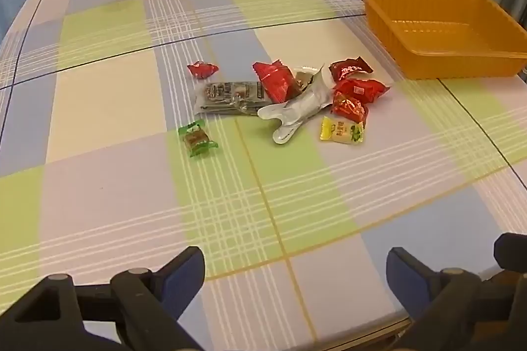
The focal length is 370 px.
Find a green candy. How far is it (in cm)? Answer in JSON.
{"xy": [197, 140], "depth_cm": 35.9}
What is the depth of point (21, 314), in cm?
6.5
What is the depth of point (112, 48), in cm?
47.0
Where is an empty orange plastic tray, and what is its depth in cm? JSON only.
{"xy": [448, 53], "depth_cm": 41.8}
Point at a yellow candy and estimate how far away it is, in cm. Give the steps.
Position in the image: (341, 131)
Opposite edges: (320, 127), (364, 133)
Apparent size = √((364 − 320)² + (133 − 127)²) = 44 px
Actual size ≈ 4.8 cm
Distance from the camera = focal length × actual size ÷ apparent size = 370 × 4.8 ÷ 44 = 40.4 cm
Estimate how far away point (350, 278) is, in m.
0.298
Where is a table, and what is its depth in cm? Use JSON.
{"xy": [132, 197], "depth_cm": 32.7}
